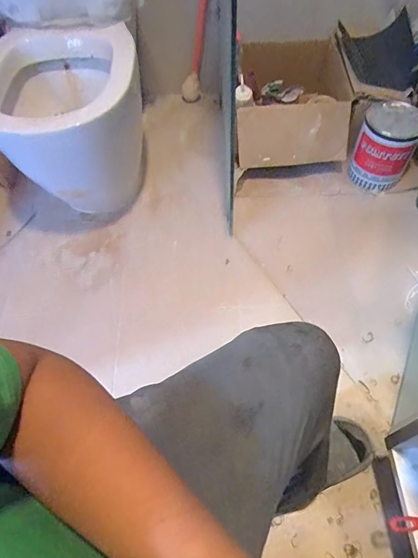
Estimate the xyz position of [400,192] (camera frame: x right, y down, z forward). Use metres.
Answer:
(0.595, -0.269, 1.231)

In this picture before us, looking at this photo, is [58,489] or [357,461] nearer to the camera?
[58,489]

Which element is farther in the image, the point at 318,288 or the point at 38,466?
the point at 318,288

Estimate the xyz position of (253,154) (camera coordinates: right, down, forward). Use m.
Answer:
(0.133, -0.373, 1.182)

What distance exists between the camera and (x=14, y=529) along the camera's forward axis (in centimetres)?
28.9

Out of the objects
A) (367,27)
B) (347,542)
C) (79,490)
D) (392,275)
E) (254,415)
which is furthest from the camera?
(367,27)

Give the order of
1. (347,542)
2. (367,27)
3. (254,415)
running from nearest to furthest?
(254,415) → (347,542) → (367,27)

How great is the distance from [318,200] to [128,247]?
59.9cm

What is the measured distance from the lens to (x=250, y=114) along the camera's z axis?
1.132m

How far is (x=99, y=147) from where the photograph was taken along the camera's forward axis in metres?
0.931

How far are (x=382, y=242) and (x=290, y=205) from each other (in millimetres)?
292

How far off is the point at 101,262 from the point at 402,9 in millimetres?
1193

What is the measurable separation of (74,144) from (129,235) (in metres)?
0.345

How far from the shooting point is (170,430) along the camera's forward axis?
0.403 m

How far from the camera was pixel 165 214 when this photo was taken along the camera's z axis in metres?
1.182

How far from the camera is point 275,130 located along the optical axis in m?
1.152

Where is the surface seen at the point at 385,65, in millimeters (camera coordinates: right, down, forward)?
(600, -728, 1336)

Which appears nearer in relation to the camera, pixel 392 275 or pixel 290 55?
pixel 392 275

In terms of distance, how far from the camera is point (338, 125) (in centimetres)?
117.7

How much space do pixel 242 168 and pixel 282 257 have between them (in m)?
0.305

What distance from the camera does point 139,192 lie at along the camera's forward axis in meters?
1.244

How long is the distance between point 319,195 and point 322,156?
122mm

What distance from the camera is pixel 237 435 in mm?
394
